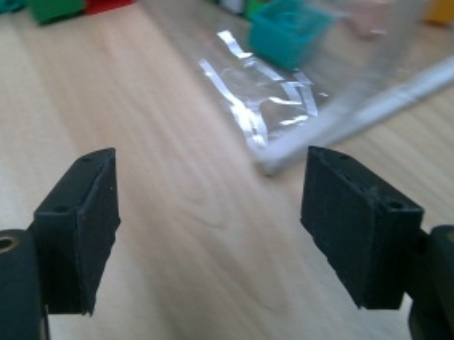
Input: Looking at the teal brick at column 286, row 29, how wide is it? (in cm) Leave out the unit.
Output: 3.4
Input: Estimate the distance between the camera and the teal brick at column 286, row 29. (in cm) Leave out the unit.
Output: 18.2
